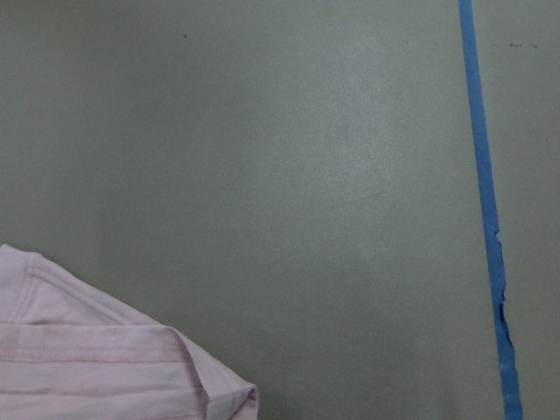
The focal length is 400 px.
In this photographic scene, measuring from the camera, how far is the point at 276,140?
28.1 centimetres

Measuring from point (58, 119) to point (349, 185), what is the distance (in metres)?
0.21

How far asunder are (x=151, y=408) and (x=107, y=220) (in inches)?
4.63

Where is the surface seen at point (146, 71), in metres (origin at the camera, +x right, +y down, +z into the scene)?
(-0.099, -0.102, 0.299)

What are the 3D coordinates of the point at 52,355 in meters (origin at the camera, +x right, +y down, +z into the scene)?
(-0.134, 0.086, 0.236)

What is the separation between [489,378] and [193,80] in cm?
27.4

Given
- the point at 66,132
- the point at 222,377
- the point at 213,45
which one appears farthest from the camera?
the point at 213,45

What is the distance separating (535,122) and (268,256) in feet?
0.69

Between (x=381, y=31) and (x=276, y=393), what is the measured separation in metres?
0.27

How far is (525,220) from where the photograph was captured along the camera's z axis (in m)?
0.26

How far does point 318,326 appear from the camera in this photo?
0.24 meters

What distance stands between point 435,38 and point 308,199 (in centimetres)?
16.4

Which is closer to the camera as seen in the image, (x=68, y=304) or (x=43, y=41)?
(x=68, y=304)

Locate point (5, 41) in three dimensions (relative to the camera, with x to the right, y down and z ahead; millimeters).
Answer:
(-211, -128, 308)

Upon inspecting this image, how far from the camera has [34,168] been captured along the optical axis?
0.28 meters

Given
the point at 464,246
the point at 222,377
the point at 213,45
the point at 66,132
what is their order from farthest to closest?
the point at 213,45, the point at 66,132, the point at 464,246, the point at 222,377

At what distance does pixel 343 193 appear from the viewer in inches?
10.59

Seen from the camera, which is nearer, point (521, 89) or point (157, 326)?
point (157, 326)

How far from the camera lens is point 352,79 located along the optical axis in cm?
29.7

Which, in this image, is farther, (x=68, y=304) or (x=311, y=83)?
(x=311, y=83)

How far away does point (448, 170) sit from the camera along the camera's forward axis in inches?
10.80

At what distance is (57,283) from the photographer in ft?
0.82

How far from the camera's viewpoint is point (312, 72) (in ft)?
0.98
